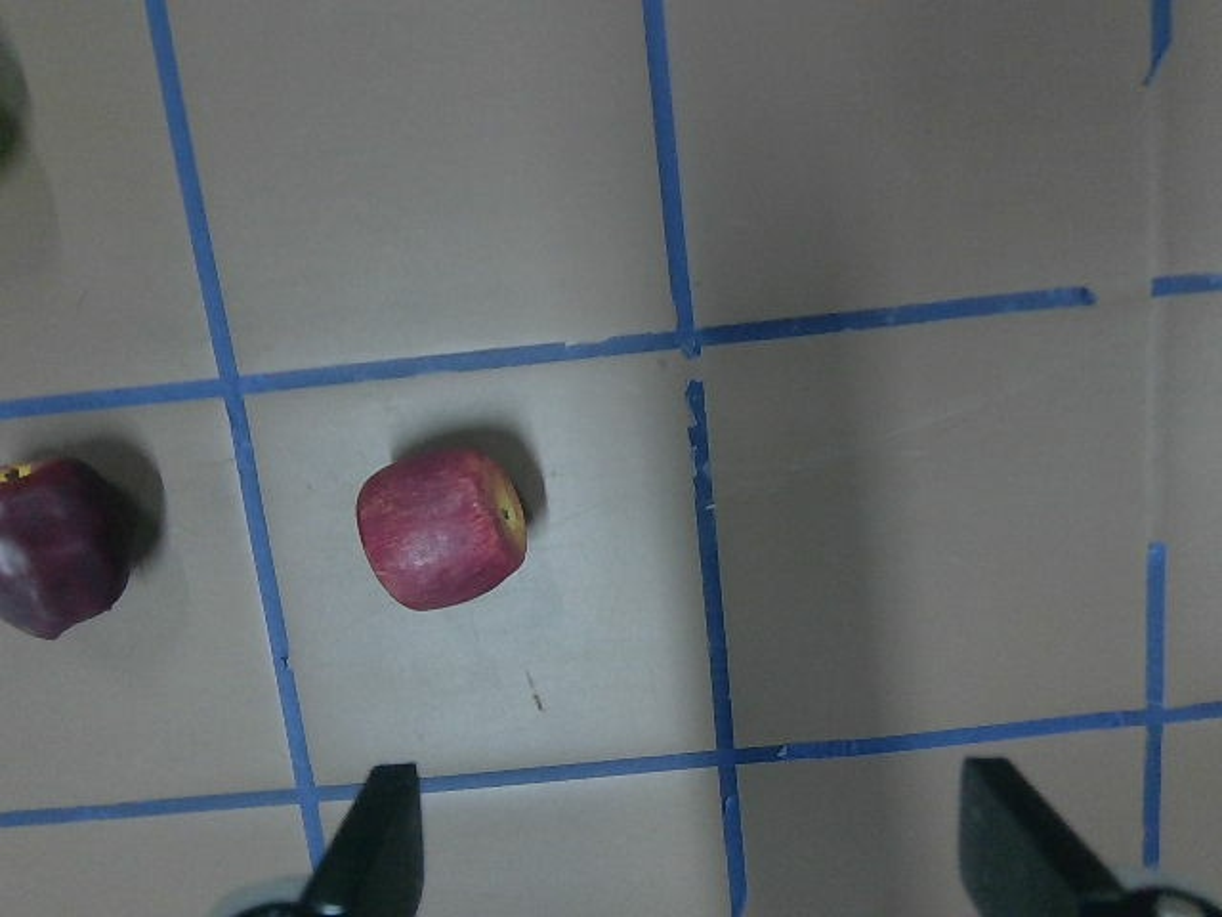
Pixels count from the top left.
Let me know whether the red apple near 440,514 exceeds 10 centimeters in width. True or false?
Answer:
False
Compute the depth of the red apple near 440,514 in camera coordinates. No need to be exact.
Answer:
The depth is 41 centimeters.
